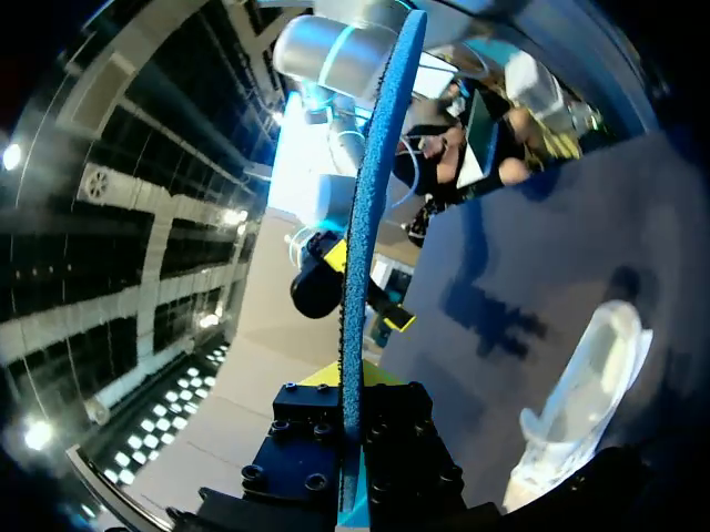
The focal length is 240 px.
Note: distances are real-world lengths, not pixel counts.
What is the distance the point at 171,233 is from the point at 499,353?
18.147 feet

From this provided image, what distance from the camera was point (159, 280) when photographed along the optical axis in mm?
3796

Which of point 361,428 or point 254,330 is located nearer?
point 361,428

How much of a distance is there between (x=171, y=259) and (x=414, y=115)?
17.501 ft

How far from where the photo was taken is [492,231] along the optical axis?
526mm

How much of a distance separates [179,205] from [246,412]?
167.30 inches

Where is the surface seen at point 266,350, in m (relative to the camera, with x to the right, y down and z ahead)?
(-1.002, 0.925, 2.495)

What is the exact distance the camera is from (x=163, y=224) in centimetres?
352.1

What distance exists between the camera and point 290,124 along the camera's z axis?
1.472 metres

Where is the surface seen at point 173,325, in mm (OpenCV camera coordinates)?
(-4621, 1392, 4640)

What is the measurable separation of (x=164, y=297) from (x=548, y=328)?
605.7 cm

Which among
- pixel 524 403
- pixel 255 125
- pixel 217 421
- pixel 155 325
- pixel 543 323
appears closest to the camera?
pixel 524 403

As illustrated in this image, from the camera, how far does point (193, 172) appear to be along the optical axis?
12.834 ft

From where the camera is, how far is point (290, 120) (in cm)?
144.8

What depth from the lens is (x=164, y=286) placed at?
406.2 centimetres

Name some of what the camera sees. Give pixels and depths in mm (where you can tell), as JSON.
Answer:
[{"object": "shoe", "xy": [588, 388]}, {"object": "insole", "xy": [365, 221], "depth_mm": 62}]

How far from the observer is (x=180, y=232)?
13.559 feet

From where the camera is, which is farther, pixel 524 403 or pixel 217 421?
pixel 217 421
